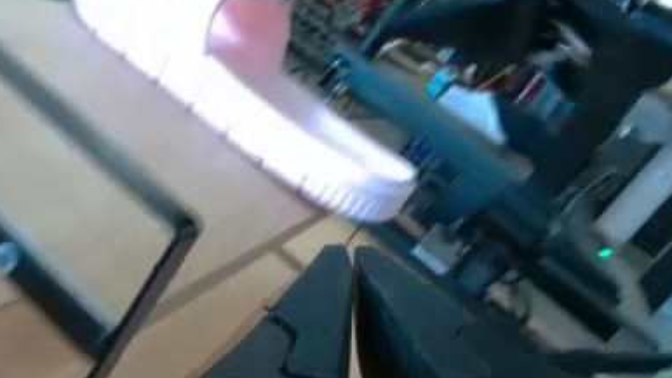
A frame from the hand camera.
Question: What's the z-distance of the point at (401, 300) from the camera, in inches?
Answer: 3.2 inches, roughly.

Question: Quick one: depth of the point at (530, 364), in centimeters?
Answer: Roughly 6.3 centimeters from the viewpoint.

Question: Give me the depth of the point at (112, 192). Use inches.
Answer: The point at (112, 192) sits about 6.7 inches away.

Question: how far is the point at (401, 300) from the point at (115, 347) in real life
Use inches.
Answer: It's about 3.2 inches.

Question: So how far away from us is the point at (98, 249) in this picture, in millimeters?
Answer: Close to 145 millimeters.

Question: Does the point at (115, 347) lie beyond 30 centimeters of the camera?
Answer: No

